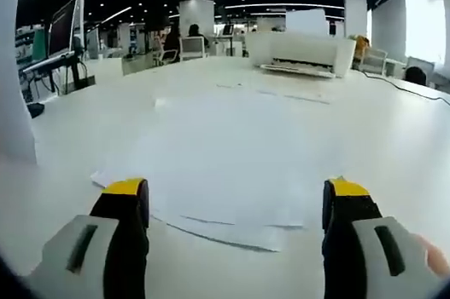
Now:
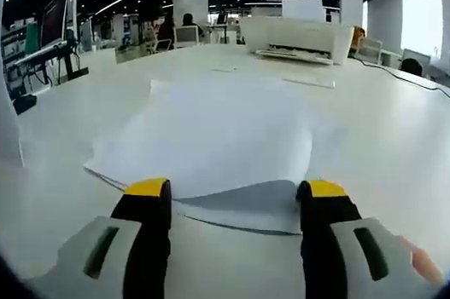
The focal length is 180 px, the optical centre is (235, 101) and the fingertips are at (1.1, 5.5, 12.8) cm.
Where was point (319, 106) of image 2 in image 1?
[319, 123]
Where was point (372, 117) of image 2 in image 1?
[371, 133]
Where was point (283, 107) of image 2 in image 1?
[284, 124]
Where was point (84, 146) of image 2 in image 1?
[90, 157]
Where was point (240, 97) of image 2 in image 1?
[242, 114]
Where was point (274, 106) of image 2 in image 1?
[274, 124]
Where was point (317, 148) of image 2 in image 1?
[317, 163]
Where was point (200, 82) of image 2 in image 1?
[204, 98]
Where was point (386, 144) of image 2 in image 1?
[387, 156]
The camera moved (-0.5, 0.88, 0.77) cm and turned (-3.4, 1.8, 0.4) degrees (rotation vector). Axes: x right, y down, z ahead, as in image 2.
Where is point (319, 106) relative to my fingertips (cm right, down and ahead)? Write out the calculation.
In image 1: (319, 123)
Lens distortion: small
Corrected for the turn = (319, 123) rotated by (3.4, -1.8, -0.4) degrees = (312, 111)
Disparity in x = 312 − 319 = -7 px, too small to triangulate
Depth ≈ 24.3 cm
Right of the camera ≈ 12.4 cm
Down from the camera ≈ 0.8 cm
From the fingertips = (right, down, depth) − fingertips = (12.4, 0.8, 24.3) − (1.1, 5.5, 12.8) = (11.3, -4.7, 11.5) cm
Between the fingers? no
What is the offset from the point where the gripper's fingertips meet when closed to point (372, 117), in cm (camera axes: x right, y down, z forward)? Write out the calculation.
In image 1: (371, 133)
Lens distortion: too large to triangulate
Depth ≈ 20.8 cm
Right of the camera ≈ 20.3 cm
Down from the camera ≈ 2.5 cm
From the fingertips = (right, down, depth) − fingertips = (20.3, 2.5, 20.8) − (1.1, 5.5, 12.8) = (19.2, -3.0, 8.0) cm
Between the fingers? no
